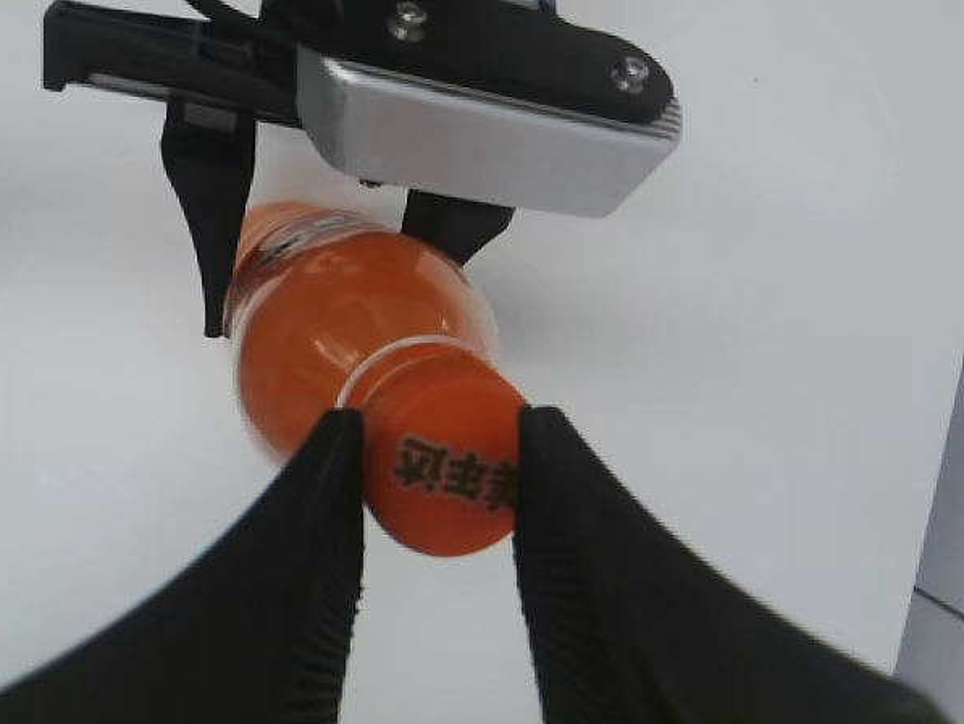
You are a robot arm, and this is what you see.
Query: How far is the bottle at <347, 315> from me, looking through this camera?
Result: about 15.3 cm
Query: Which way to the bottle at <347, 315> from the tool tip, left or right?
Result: left
